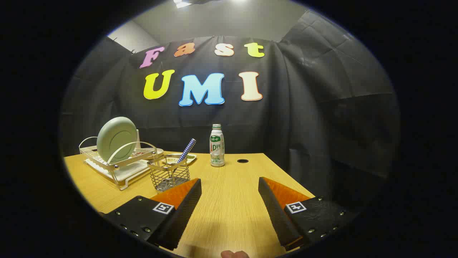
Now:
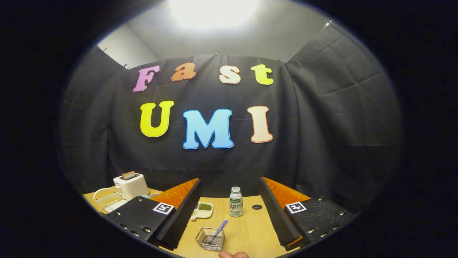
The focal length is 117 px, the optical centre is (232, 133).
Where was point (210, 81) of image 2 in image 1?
[206, 54]
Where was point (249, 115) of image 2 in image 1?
[240, 78]
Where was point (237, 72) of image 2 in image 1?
[231, 48]
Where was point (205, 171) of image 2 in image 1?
[197, 126]
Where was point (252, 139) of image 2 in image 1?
[242, 97]
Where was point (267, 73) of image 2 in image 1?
[259, 49]
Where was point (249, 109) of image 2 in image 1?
[240, 74]
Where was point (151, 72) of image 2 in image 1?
[157, 52]
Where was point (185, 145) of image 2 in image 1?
[181, 103]
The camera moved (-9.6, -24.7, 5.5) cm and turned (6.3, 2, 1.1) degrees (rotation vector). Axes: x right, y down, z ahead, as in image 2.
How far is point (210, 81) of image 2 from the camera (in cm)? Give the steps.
Match in image 1: (206, 54)
Lens distortion: too large to triangulate
Estimated depth ≈ 80.7 cm
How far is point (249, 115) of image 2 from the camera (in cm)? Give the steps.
Match in image 1: (240, 78)
Lens distortion: too large to triangulate
Estimated depth ≈ 81.0 cm
